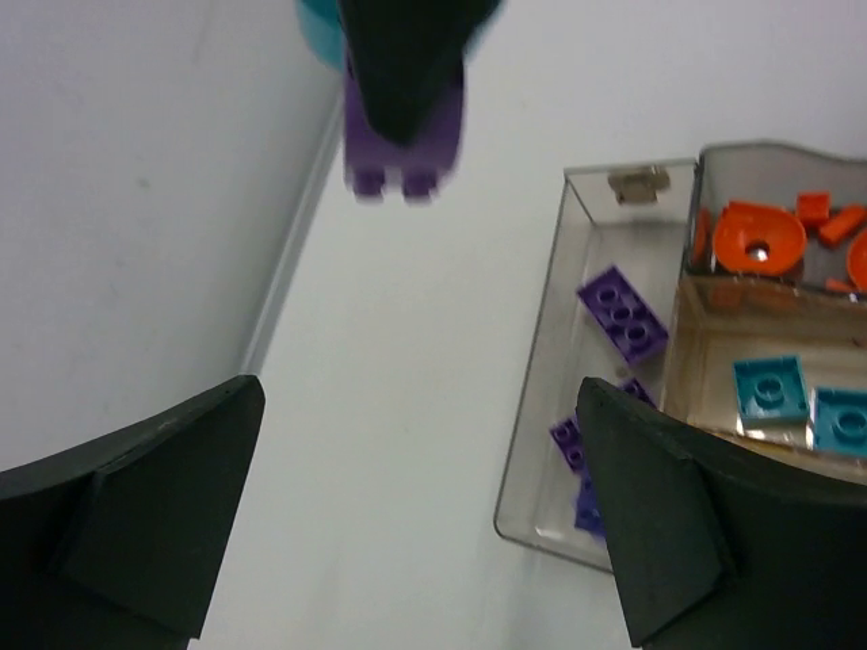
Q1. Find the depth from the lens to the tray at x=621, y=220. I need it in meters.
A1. 0.371 m

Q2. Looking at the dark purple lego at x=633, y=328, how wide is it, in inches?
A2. 1.1 in

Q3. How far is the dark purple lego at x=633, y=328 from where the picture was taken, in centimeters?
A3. 32.4 cm

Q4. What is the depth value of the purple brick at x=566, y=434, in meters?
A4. 0.325 m

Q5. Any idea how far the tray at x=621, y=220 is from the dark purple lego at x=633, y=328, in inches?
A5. 3.6 in

